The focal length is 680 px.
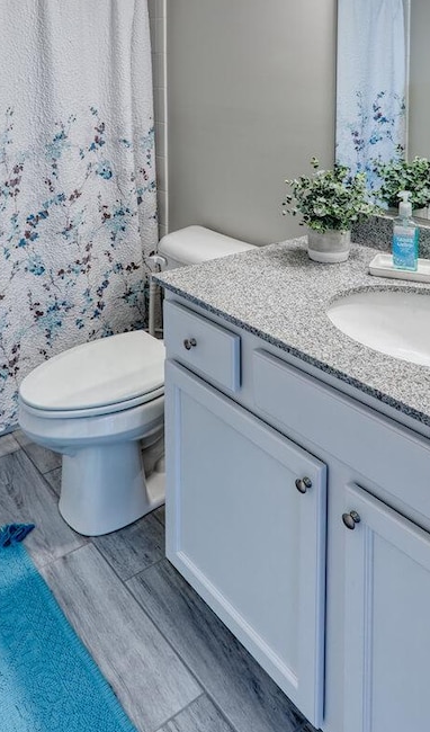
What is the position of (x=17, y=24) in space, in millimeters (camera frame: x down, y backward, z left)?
(-1101, -2119, 636)

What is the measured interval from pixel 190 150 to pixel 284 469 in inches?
58.5

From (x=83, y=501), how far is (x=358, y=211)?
1149 millimetres

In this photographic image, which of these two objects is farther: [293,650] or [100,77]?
[100,77]

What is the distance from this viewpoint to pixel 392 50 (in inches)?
63.1

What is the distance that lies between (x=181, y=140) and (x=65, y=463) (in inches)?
48.0

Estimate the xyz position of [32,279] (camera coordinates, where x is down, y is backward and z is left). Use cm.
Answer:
(-31, -240, 66)

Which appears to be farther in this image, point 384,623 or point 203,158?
point 203,158

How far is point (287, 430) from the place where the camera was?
1266mm

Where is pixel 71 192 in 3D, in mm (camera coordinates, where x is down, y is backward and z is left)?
(-625, -2390, 515)

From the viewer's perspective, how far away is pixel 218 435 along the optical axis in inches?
57.2

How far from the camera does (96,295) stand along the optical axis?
2.58 m

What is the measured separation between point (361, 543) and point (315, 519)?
107mm

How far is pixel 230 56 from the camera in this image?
2097mm

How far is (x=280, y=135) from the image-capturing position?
1990 mm

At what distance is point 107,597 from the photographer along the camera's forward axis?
183 cm

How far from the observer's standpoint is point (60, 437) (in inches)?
73.7

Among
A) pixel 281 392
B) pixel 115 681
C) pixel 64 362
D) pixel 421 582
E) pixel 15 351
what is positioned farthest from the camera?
pixel 15 351

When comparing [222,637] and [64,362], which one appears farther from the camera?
[64,362]

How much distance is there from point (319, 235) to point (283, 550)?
0.73m

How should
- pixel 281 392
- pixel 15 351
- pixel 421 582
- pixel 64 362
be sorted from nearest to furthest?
pixel 421 582, pixel 281 392, pixel 64 362, pixel 15 351

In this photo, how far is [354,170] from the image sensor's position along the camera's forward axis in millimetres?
1767

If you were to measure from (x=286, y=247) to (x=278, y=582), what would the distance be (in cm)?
85
